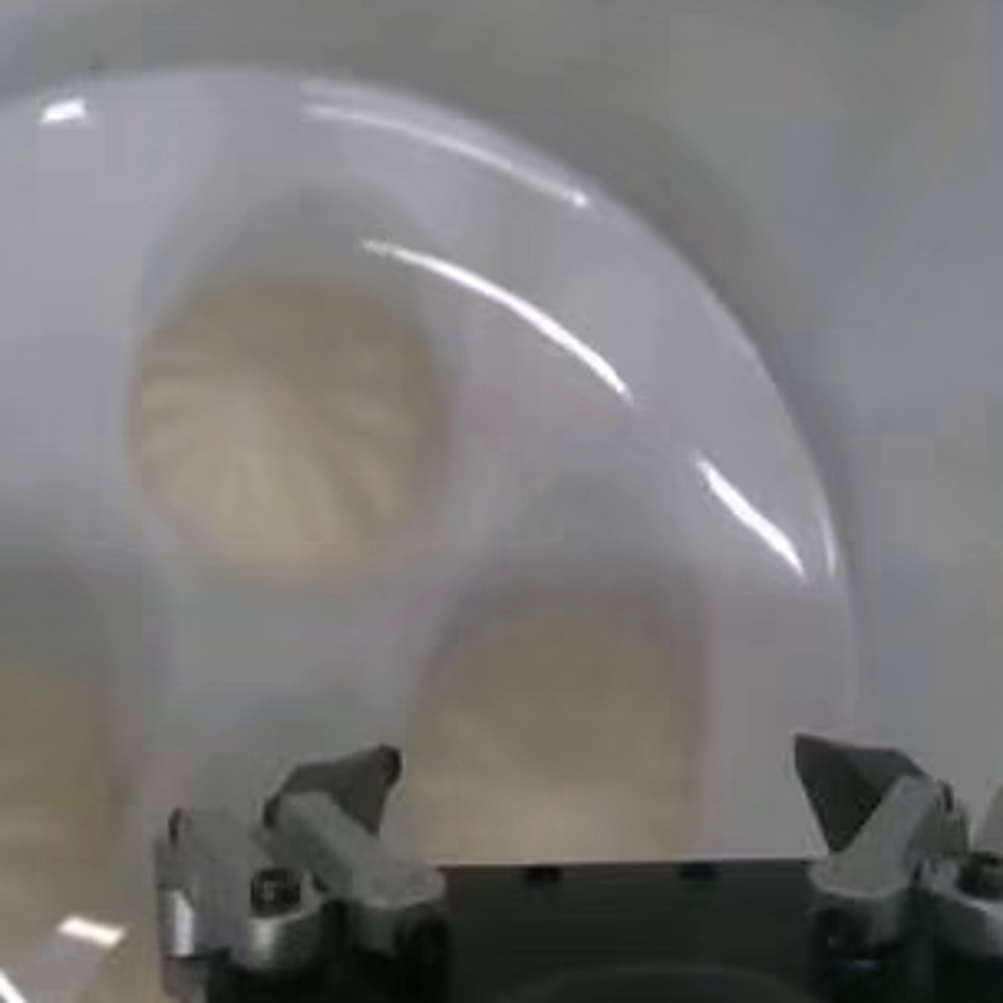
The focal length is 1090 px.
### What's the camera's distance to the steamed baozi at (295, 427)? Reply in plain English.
The distance between the lens and the steamed baozi at (295, 427) is 10.5 in.

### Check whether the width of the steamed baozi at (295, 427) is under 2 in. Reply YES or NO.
NO

